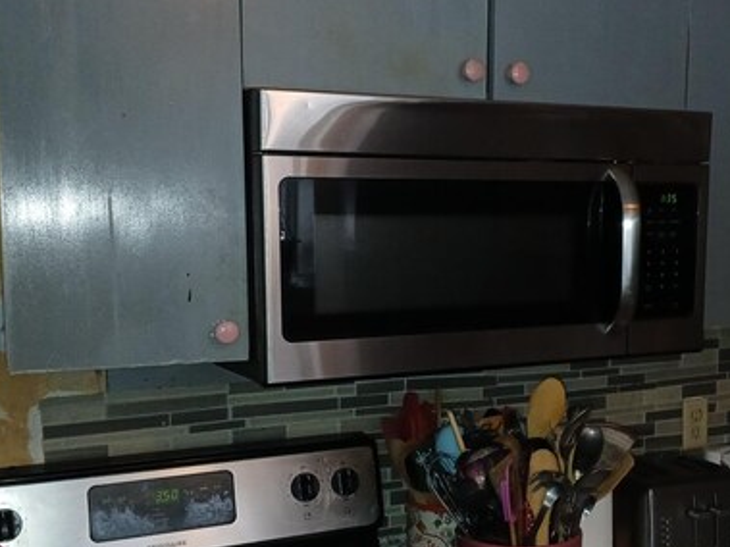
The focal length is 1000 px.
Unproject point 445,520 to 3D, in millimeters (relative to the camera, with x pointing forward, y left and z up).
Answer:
(1531, -125, -383)

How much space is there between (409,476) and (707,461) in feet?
1.99

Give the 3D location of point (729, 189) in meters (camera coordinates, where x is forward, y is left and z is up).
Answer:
(1.61, -0.60, 0.14)

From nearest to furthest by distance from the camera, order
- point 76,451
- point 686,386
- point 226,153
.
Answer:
point 226,153 → point 76,451 → point 686,386

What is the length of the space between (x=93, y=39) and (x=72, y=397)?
0.55 m

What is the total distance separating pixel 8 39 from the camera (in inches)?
47.1

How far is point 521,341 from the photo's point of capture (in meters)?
1.41

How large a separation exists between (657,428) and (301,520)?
782mm

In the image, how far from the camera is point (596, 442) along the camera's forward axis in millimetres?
1391

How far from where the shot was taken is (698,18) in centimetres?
156

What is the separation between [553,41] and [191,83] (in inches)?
20.9

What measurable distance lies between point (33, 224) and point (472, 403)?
2.76 ft

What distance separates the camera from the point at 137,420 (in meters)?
1.55

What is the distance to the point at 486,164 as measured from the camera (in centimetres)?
137

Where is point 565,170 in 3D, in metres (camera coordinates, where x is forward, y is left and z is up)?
(1.42, -0.28, 0.15)

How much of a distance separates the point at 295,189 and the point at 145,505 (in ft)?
1.76

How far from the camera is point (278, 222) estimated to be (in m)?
1.28

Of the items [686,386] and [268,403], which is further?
[686,386]

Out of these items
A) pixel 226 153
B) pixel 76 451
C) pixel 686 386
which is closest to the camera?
pixel 226 153

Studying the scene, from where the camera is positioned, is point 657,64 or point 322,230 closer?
point 322,230

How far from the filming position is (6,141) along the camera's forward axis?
3.94 feet

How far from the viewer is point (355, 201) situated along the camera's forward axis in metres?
1.32
